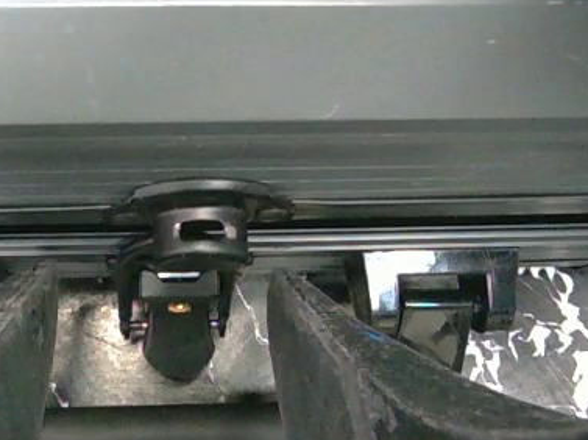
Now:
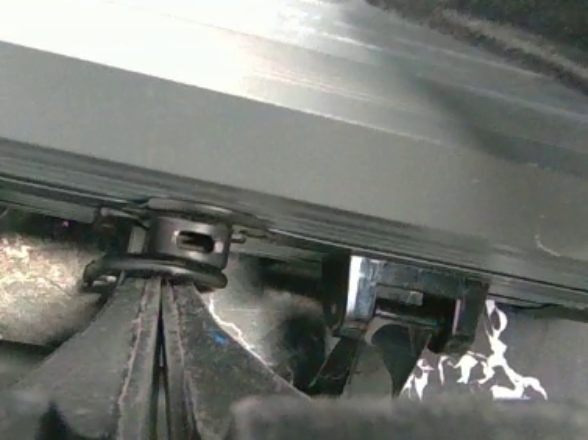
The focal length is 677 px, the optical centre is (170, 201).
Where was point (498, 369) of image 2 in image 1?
[575, 333]
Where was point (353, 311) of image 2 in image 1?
[379, 309]
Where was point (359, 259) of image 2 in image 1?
[373, 255]
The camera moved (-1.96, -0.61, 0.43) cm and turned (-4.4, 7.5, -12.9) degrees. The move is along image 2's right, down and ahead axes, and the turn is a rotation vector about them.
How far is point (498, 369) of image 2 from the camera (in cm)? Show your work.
In image 1: (575, 333)
Lens distortion: too large to triangulate
Estimated depth ~ 20.7 cm
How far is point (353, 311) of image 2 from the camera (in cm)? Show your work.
In image 1: (379, 309)
Lens distortion: small
With the camera's turn undone = (379, 309) rotated by (4.4, -7.5, 12.9) degrees = (262, 287)
Parallax in x = 262 - 353 = -91 px
Pixels from centre = 262 - 170 = 92 px
Depth = (focal length * move right - pixels from centre * move ahead) / parallax = (677 * (-1.96) - 92 * 0.43) / (-91) = (-1326.92 - 39.56) / (-91) = -1366.48 / (-91) = 15.0 cm
